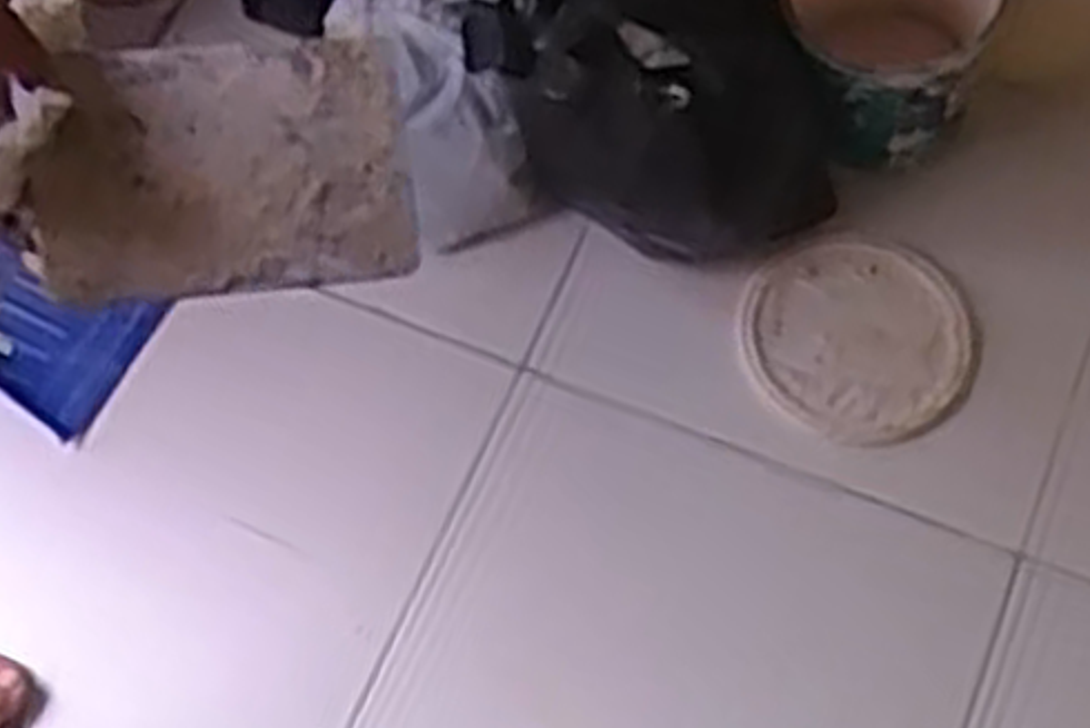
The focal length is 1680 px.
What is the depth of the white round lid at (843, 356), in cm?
129.2
